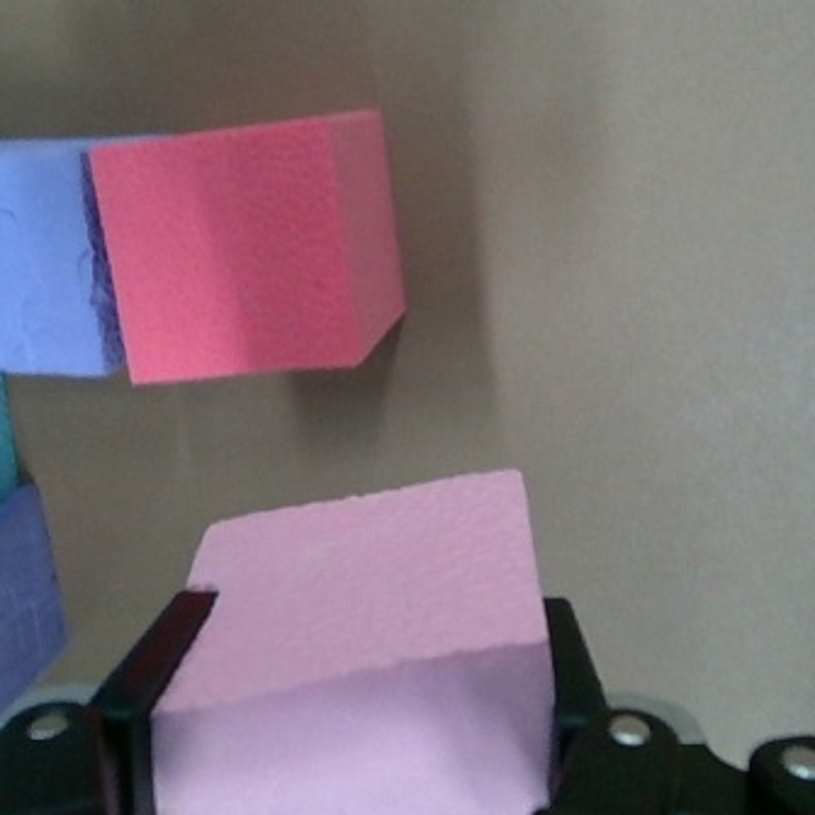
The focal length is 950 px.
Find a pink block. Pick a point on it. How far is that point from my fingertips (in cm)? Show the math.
Where the fingertips would meet: pixel (371, 673), depth ≈ 16.4 cm
Pink block: pixel (246, 234), depth ≈ 22.1 cm
Forward = object depth - fingertip depth = 22.1 - 16.4 = 5.7 cm
Right of the fingertips ≈ -3.3 cm
Down from the fingertips ≈ -8.1 cm
Straight-line distance = √(forward² + right² + down²) = √(5.7² + (-3.3)² + (-8.1)²) = 10.4 cm
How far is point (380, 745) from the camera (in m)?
0.125
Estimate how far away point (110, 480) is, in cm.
31.0
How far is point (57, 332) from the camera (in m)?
0.237
